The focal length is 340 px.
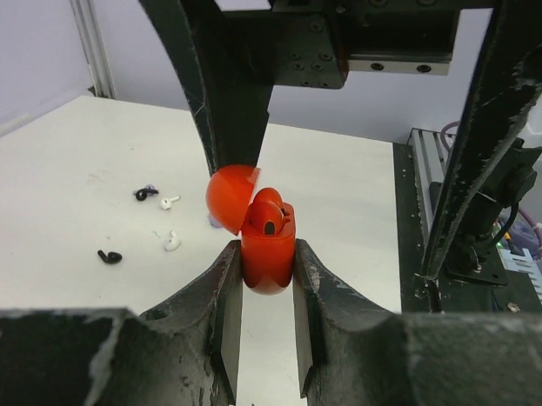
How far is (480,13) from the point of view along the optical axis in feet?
1.879

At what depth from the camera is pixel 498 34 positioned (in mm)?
81

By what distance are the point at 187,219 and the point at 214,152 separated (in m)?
0.334

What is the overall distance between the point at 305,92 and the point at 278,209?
2.153 feet

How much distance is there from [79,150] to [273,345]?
485 mm

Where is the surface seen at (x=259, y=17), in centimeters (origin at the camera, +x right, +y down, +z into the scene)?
(-0.4, -7.2, 13.1)

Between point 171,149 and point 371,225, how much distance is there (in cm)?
36.9

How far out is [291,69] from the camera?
6.28 inches

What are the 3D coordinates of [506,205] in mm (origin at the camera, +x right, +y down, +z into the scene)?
(273, 3, 388)

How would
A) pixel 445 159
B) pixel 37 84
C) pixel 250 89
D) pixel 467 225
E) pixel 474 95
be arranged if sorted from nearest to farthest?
pixel 474 95 → pixel 250 89 → pixel 467 225 → pixel 445 159 → pixel 37 84

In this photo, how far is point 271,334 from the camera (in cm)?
33.7

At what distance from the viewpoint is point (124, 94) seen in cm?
84.2

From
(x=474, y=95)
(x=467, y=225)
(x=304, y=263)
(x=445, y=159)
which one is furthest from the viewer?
(x=445, y=159)

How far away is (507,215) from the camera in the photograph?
48.3 centimetres

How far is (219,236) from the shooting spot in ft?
1.447

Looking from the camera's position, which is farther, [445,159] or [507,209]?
[445,159]

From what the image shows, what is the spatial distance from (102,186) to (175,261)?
0.666 ft

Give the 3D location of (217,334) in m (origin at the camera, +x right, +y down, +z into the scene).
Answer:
(-0.011, 0.028, 0.072)

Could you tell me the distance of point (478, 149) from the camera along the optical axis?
3.88 inches

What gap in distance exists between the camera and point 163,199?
486 mm

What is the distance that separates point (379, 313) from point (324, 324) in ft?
0.045

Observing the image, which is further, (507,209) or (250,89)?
(507,209)

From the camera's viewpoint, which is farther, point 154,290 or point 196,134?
point 196,134
